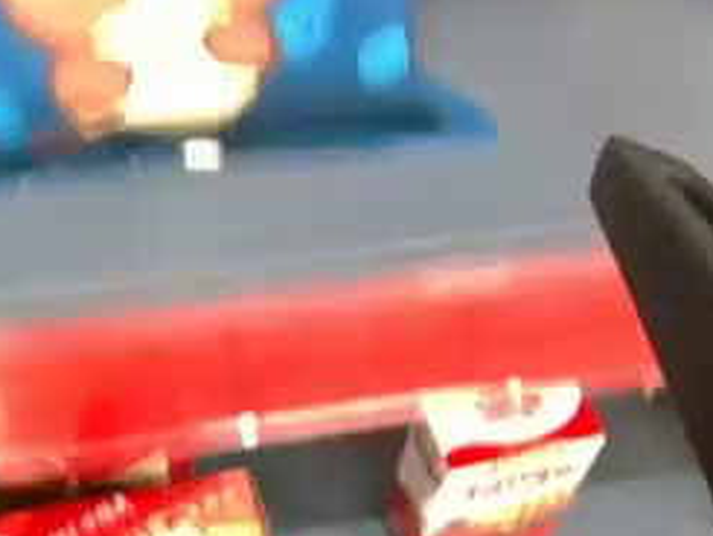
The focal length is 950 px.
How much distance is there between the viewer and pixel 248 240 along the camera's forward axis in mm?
282

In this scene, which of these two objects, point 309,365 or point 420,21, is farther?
point 420,21

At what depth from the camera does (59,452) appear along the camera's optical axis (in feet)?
0.912

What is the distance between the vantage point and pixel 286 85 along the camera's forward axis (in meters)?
0.278

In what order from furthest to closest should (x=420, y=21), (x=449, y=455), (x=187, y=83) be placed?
(x=449, y=455), (x=420, y=21), (x=187, y=83)

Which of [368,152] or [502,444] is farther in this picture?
[502,444]

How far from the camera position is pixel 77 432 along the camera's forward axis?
0.905 feet

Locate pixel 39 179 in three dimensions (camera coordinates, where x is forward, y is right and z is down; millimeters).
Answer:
(284, -100, -28)

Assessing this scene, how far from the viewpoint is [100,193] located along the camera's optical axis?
0.286 metres

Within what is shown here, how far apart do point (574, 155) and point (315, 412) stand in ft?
0.388

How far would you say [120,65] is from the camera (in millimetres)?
257

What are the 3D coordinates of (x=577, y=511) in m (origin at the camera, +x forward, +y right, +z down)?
(0.721, 0.148, 0.168)

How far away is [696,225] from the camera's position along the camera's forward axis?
10.8 cm

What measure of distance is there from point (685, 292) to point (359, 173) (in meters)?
0.203

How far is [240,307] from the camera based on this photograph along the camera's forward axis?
273 mm

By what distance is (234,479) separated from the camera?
22.58 inches

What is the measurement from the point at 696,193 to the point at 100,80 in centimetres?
18.6

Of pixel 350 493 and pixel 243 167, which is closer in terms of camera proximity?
pixel 243 167

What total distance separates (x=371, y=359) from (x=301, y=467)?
425 millimetres

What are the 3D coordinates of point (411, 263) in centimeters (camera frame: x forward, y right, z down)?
(28.6, 1.4, -0.2)

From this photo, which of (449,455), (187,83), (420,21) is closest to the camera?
(187,83)

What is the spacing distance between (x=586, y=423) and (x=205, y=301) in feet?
1.293

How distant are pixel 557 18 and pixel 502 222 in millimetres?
113
